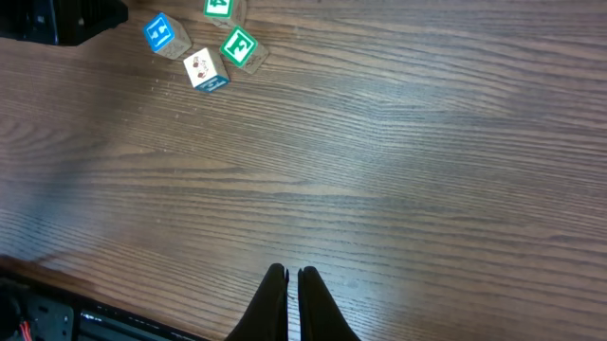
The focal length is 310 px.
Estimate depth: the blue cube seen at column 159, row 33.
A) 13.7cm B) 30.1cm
B)
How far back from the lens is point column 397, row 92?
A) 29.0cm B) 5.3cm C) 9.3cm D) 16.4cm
A)
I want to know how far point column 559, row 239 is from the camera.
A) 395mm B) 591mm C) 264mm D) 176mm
C)
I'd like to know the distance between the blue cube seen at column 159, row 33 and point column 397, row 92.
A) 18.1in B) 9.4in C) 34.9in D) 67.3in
B)
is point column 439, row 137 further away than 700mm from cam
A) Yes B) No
B)
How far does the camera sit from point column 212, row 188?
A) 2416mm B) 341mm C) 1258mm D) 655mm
B)
